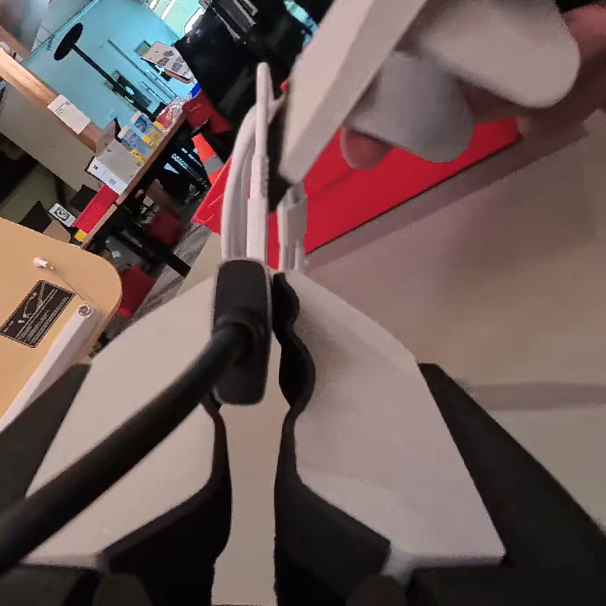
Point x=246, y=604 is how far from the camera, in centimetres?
25.8 cm

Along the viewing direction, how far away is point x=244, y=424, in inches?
14.9 in

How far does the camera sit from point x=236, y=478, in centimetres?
33.8 cm

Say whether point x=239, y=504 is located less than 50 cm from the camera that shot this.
yep

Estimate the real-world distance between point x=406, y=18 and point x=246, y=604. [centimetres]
27.1 cm

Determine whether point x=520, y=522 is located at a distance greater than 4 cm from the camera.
yep

